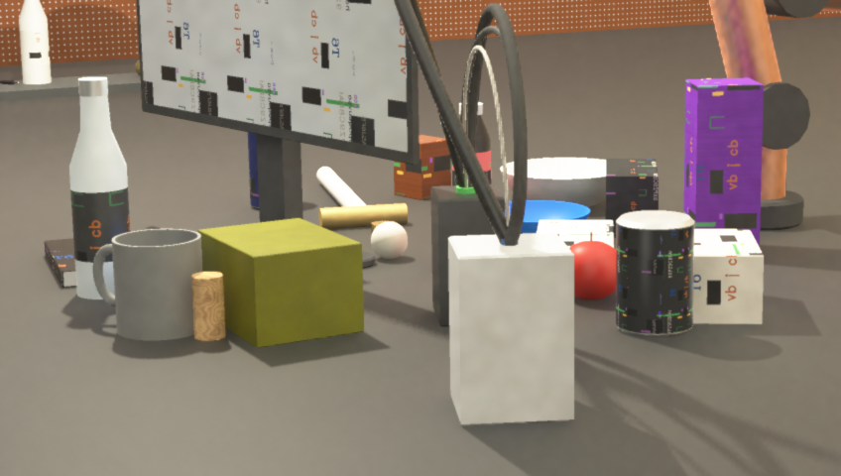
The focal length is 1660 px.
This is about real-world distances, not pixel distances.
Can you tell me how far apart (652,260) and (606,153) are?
1.11m

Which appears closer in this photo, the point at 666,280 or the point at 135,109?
the point at 666,280

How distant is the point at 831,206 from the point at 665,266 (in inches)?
27.80

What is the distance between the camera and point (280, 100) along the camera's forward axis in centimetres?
185.4

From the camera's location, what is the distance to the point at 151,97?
2.09 meters

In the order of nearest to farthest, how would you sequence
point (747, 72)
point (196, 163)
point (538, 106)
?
point (747, 72) < point (196, 163) < point (538, 106)

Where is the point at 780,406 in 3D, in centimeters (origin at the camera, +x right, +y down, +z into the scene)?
(29.5, 13.8, 135.9)

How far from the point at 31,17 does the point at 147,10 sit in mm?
1584

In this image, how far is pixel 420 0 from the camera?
4.59m

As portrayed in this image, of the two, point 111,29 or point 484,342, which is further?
point 111,29

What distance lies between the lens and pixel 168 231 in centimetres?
165.5

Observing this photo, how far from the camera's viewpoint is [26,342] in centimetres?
159.4

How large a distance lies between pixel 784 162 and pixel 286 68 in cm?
64.7

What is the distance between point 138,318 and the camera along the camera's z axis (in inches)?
62.63

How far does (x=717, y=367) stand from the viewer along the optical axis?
1471 millimetres

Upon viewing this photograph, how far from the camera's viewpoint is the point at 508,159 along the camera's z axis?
8.553 ft

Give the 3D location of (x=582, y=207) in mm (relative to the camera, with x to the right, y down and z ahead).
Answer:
(197, -37, 2018)

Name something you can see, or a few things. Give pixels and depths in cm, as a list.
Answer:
- monitor (285, 80): 184.0 cm
- box (723, 154): 187.5 cm
